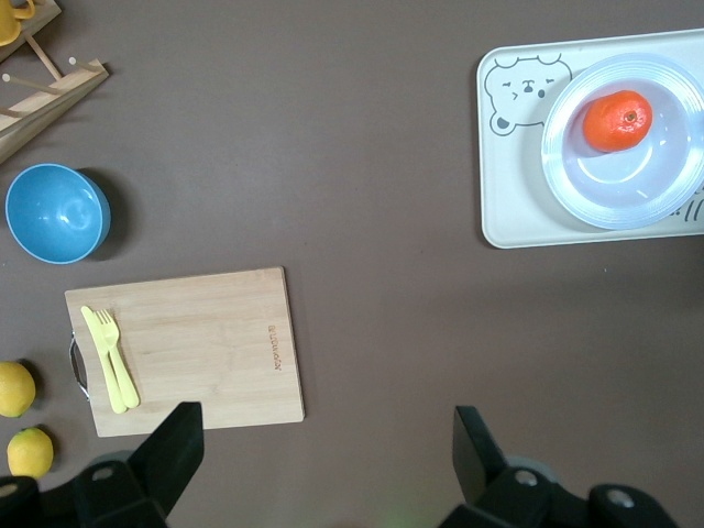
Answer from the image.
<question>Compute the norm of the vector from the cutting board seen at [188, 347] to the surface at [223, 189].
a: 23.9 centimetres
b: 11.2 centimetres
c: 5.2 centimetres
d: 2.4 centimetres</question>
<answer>a</answer>
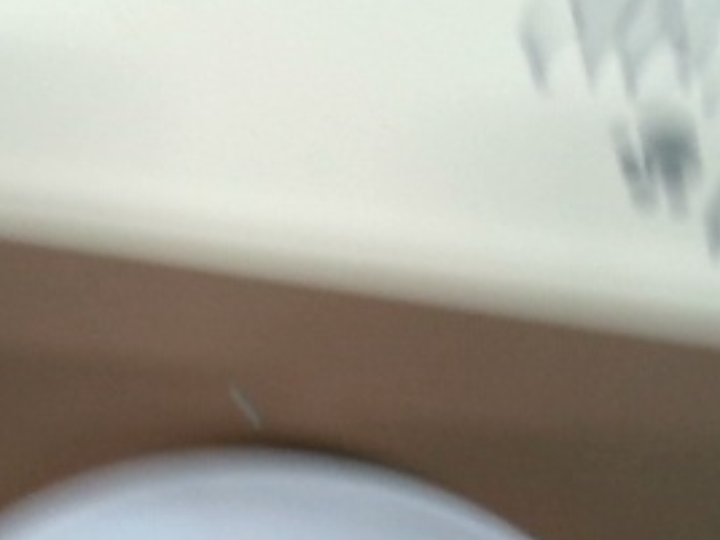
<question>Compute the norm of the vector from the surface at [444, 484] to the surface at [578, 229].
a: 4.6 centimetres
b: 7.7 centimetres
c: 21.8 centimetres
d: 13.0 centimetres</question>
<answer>b</answer>
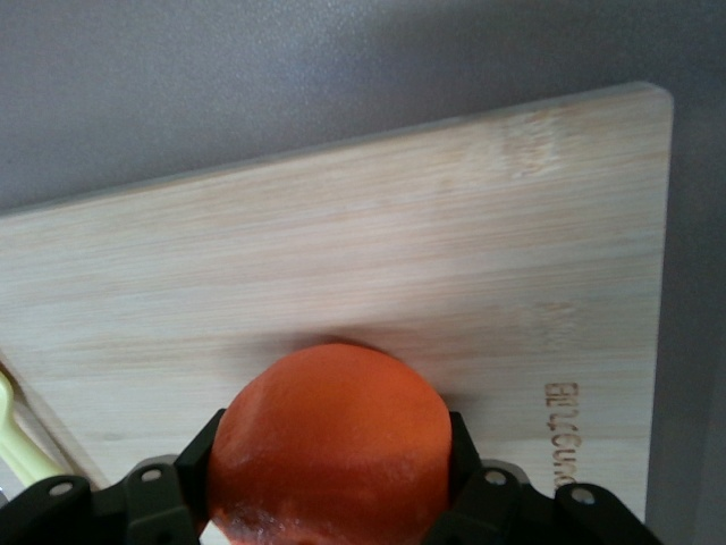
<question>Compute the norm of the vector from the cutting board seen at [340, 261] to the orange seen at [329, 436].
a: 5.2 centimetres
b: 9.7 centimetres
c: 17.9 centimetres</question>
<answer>a</answer>
